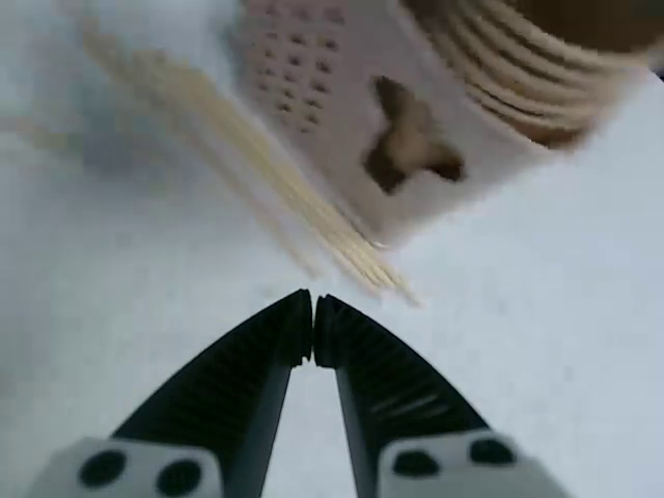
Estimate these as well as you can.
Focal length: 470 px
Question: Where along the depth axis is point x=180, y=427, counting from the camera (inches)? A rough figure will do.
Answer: Maybe 3 inches.

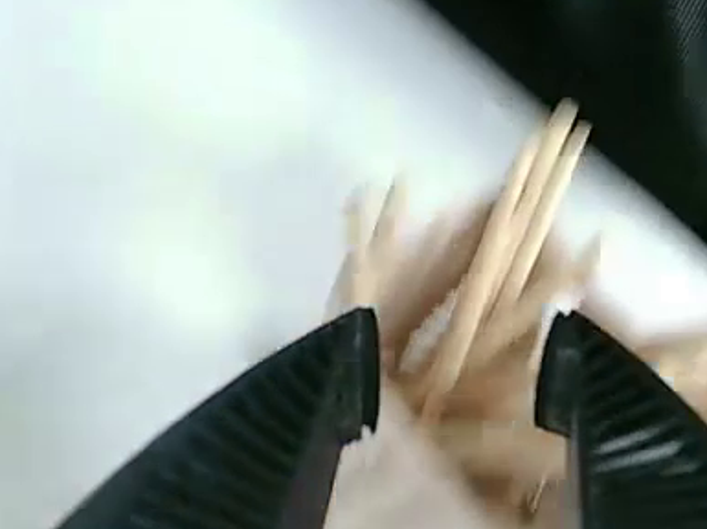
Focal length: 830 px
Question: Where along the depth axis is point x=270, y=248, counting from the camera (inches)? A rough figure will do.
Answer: Maybe 16 inches.

